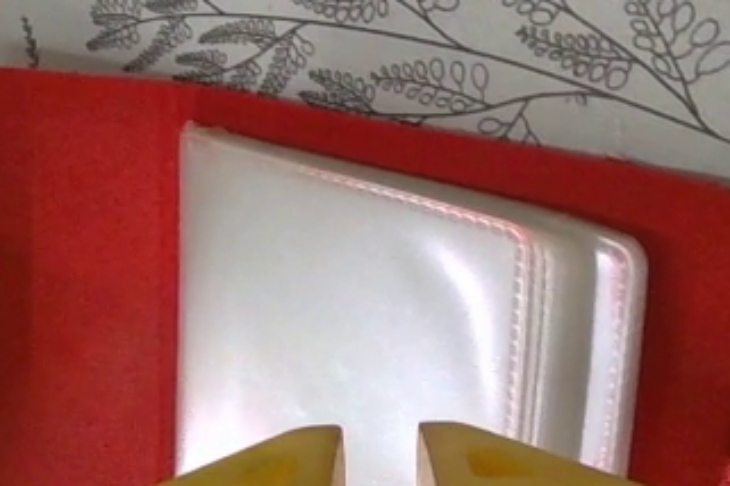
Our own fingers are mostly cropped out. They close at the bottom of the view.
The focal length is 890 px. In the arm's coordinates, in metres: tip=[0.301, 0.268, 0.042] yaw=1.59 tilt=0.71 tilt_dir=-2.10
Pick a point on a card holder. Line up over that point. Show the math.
Card holder: pixel (371, 300)
Going straight down, the gripper lands at: (474, 404)
Offset right in the image ~ -0.016 m
Offset up in the image ~ 0.010 m
Image right, in the arm's axes = (cos(yaw), sin(yaw)) = (cos(1.59), sin(1.59)) = (-0.019, 1.000)
Image up, in the arm's axes = (-sin(yaw), cos(yaw)) = (-1.000, -0.019)
Move = offset right * image right + offset up * image up = -0.016 * (-0.019, 1.000) + 0.010 * (-1.000, -0.019) = (-0.010, -0.016) m
Goal = tip + move = (0.301, 0.268) + (-0.010, -0.016) = (0.291, 0.252) m
Length of the move = sqrt((-0.010)**2 + (-0.016)**2) = 0.019 m
Lined up already (within 0.02 m)? 0.019 < 0.02, so yes
